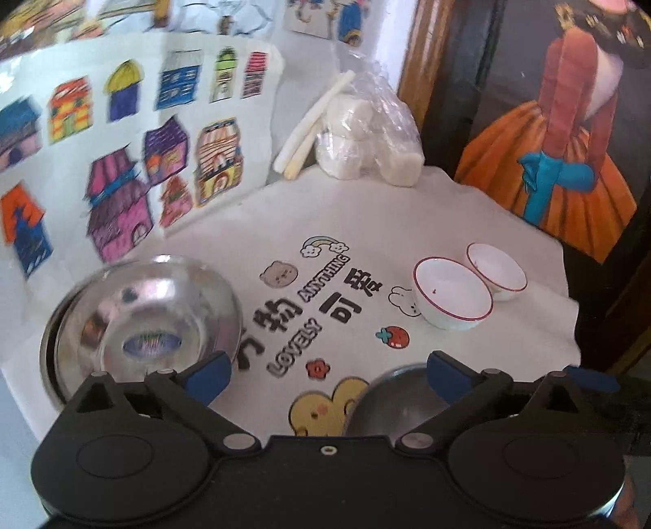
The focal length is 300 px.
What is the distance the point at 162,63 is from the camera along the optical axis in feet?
0.64

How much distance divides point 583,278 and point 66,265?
1.25 m

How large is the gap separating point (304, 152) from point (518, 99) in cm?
64.0

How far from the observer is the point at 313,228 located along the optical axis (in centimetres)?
37.7

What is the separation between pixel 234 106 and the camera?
1.026 feet

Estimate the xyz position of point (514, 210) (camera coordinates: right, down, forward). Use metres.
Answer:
(0.569, -0.214, 0.787)

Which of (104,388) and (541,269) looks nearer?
(104,388)

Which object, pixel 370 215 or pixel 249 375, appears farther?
pixel 370 215

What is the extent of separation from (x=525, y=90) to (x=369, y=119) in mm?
553

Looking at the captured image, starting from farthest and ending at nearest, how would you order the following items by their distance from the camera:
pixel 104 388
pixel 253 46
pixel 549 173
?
pixel 549 173 → pixel 253 46 → pixel 104 388

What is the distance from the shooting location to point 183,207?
31.8 cm

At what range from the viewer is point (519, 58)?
20.66 inches

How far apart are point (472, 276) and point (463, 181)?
649 millimetres

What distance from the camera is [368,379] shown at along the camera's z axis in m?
0.23

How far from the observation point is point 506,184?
755mm

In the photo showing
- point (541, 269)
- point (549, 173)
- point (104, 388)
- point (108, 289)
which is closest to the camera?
point (104, 388)

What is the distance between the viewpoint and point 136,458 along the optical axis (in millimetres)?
46

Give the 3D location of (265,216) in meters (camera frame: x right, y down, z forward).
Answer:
(-0.080, -0.082, 0.378)

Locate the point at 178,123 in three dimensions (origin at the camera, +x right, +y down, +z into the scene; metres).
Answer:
(-0.154, -0.161, 0.255)

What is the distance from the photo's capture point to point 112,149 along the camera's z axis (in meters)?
0.20

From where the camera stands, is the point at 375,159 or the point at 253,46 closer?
the point at 253,46

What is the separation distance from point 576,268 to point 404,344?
913mm

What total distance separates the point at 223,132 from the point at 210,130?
22 millimetres
